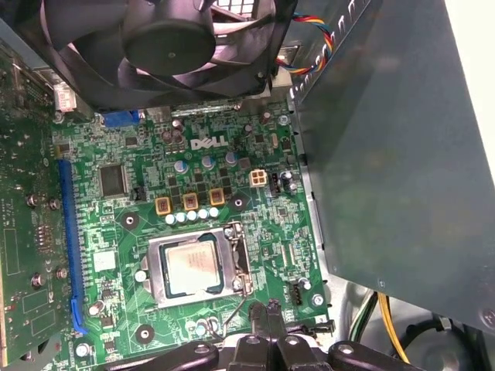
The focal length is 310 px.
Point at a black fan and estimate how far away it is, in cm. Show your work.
Pixel: (129, 54)
Endpoints: (42, 55), (275, 55)
Apparent size = 275 − 42 = 233 px
Actual size ≈ 9.4 cm
Depth = focal length × actual size ÷ apparent size = 310 × 9.4 ÷ 233 = 12.5 cm
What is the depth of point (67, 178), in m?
0.200
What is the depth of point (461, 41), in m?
0.090
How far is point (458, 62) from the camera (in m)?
0.090
